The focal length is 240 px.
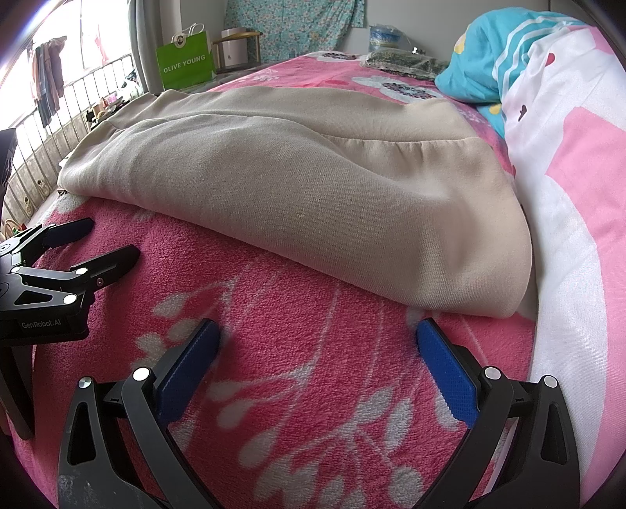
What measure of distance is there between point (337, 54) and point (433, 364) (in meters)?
1.082

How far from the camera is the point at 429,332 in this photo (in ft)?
0.298

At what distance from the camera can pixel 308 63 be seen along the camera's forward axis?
24.26 inches

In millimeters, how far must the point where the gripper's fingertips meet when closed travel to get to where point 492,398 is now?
97

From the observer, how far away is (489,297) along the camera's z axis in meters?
0.090

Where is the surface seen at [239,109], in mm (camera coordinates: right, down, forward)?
(-89, -157, 221)

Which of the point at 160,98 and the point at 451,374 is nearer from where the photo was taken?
the point at 451,374

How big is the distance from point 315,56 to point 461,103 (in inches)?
22.33

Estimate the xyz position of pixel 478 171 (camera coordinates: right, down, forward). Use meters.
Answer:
(0.106, -0.053, 0.128)

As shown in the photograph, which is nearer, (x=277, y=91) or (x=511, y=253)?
(x=511, y=253)

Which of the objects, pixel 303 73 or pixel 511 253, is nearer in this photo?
pixel 511 253

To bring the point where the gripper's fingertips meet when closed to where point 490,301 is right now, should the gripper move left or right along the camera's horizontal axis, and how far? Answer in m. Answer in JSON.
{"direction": "right", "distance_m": 0.080}

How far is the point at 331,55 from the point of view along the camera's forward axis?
0.709m

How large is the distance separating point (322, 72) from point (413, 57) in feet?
1.252

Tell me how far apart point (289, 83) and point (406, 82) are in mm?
353

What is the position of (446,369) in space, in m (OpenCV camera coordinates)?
(0.048, 0.044, 0.073)

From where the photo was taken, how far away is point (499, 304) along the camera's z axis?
0.091 metres

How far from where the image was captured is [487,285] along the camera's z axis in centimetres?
9.0

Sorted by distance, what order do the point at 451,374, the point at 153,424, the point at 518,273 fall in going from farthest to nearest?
1. the point at 518,273
2. the point at 451,374
3. the point at 153,424

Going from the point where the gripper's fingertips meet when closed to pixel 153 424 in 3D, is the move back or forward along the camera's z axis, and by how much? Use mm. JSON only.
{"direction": "back", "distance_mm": 92}

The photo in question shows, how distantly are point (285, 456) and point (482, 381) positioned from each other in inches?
3.02

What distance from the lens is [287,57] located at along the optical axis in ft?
4.999

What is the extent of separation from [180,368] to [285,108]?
0.240 metres

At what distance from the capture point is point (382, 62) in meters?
0.589

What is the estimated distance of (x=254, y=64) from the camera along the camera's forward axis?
4.777 ft

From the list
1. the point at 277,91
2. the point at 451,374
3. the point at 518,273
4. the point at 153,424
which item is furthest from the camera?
the point at 277,91

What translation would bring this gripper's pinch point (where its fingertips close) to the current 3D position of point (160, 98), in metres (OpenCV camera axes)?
(-0.267, -0.292, 0.142)
